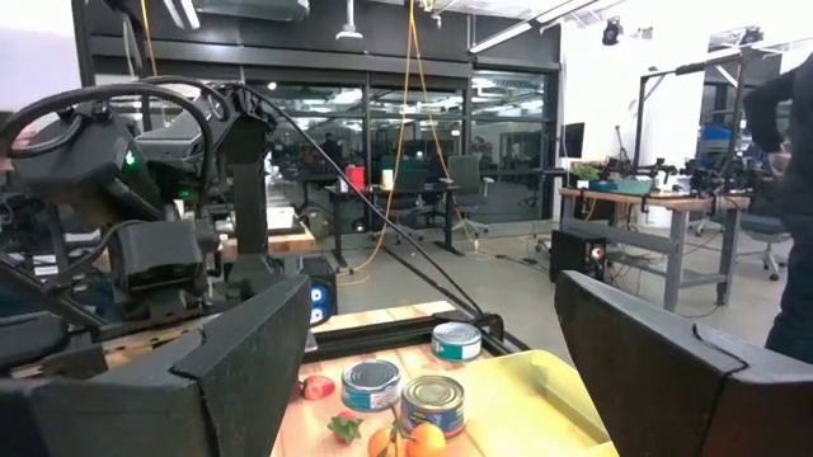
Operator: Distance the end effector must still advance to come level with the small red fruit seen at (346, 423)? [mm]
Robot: 276 mm
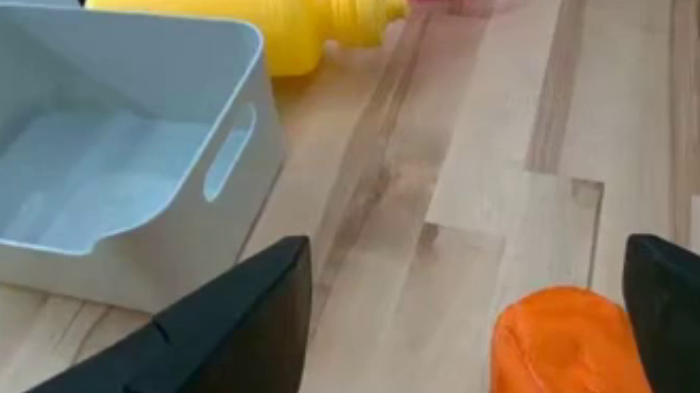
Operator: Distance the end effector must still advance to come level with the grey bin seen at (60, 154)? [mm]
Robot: 291 mm
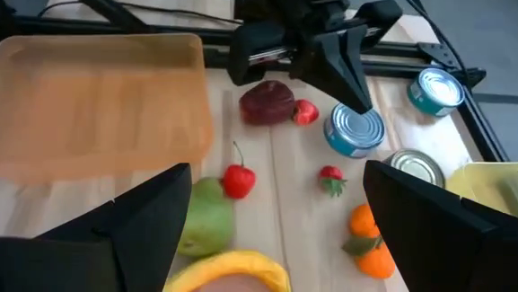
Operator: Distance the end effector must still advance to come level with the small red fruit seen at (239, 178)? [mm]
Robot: 221 mm
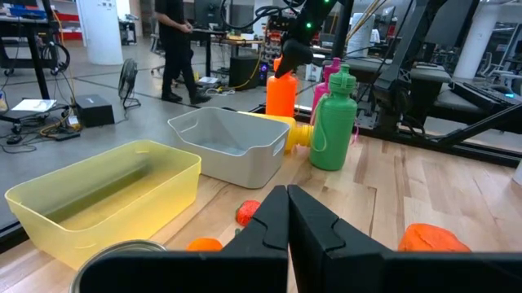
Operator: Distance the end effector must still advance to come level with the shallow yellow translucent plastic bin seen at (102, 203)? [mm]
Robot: 217 mm
